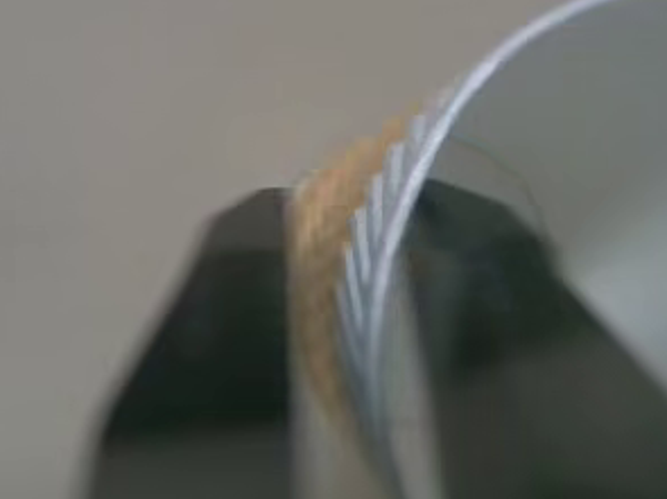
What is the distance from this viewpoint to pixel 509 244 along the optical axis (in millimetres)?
76

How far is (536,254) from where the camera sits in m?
0.076

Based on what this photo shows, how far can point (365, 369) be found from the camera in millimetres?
85

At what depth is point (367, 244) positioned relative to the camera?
8.5 centimetres
